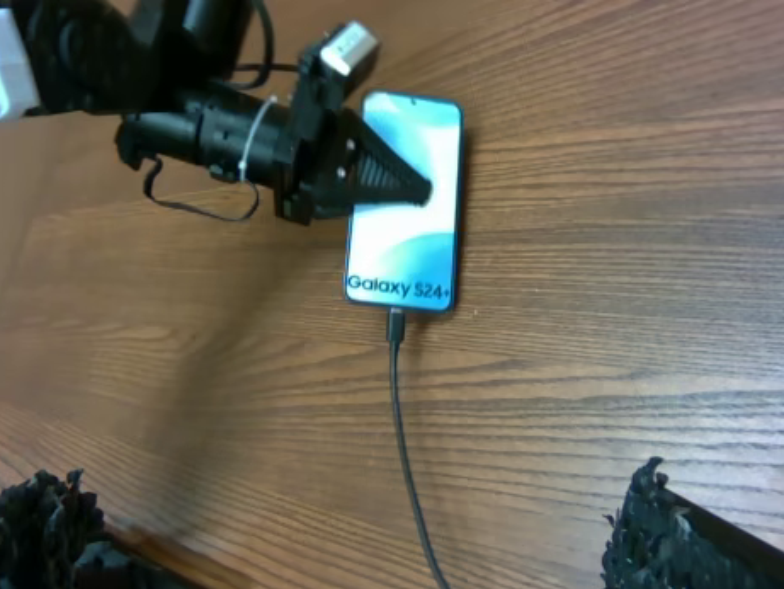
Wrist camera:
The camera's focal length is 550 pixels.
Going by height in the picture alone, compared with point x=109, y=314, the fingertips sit lower.
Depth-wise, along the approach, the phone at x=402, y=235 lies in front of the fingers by 29.1cm.
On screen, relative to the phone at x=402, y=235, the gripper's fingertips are lower.
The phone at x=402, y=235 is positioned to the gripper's right.
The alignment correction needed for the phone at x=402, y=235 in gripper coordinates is 3.1cm right and 4.3cm down.
